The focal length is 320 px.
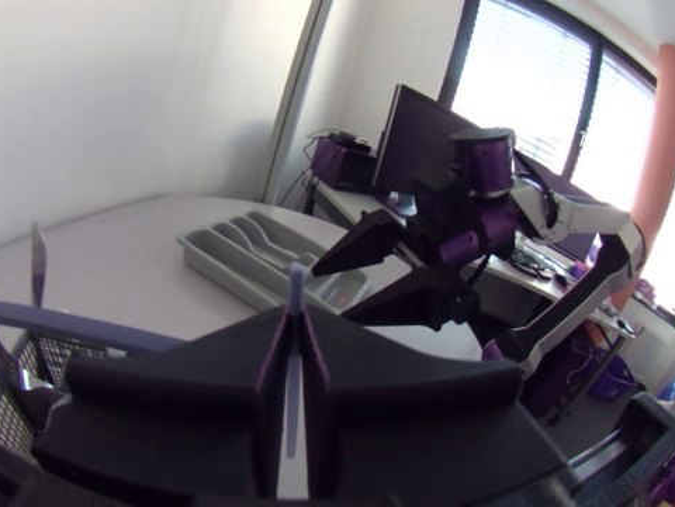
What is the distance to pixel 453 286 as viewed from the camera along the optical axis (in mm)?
235

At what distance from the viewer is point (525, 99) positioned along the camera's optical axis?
1895 mm

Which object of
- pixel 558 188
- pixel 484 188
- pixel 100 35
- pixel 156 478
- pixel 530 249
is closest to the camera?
pixel 156 478

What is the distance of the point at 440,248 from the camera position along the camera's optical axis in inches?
10.46

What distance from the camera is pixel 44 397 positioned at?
0.566ft

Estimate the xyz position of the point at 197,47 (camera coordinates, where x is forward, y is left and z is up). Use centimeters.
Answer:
(69.5, 37.8, 57.9)

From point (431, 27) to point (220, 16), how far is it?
174.4 centimetres

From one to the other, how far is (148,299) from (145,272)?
3.16 inches

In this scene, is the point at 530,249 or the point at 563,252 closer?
the point at 530,249

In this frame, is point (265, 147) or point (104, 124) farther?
point (265, 147)

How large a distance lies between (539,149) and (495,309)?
124.1 centimetres

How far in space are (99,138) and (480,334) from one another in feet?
7.68

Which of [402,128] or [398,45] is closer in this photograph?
[402,128]

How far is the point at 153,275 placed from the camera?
1.752 ft

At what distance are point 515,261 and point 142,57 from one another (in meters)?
1.68

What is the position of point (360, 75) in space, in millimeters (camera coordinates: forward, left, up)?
(2024, -199, 1258)

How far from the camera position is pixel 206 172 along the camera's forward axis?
40.49 inches

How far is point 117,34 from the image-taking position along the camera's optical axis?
0.45m

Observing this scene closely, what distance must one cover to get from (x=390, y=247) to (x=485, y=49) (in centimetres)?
237.7

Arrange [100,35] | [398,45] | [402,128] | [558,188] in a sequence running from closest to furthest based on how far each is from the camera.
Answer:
1. [100,35]
2. [402,128]
3. [558,188]
4. [398,45]

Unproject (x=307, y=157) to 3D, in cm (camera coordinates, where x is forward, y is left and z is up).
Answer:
(164.5, 15.6, 51.4)

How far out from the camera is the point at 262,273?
621 mm

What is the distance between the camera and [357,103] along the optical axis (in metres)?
2.10
